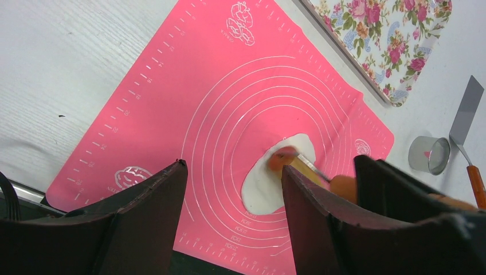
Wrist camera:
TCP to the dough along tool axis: 6cm.
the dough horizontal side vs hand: Right.
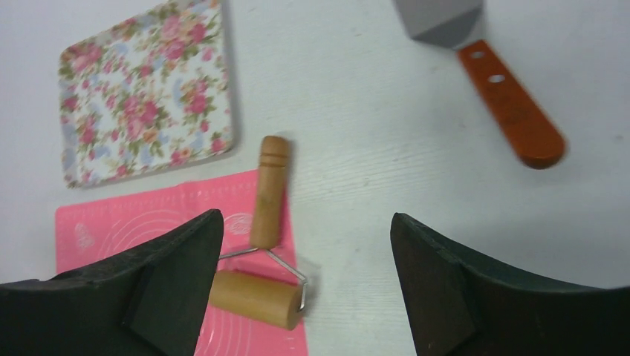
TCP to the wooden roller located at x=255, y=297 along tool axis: 3cm.
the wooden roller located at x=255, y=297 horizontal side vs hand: Left.
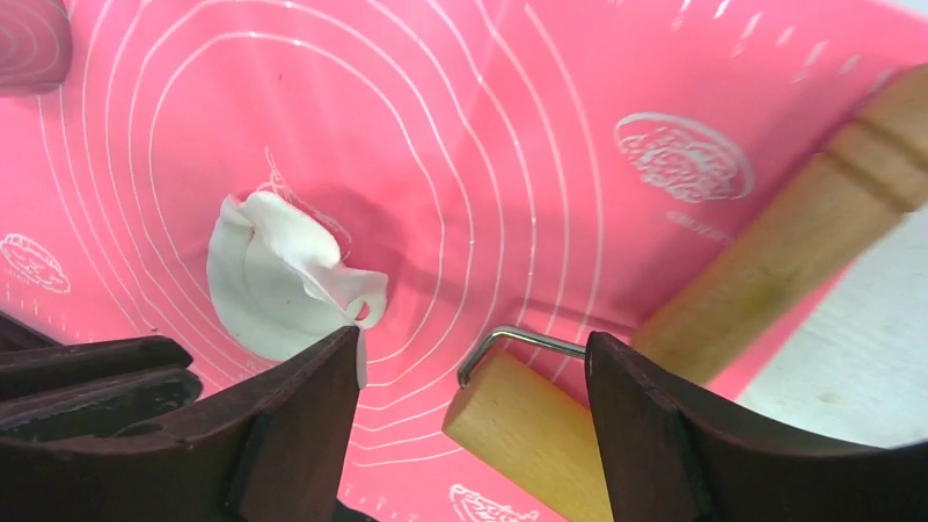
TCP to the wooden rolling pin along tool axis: 2cm.
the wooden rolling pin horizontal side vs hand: Right.
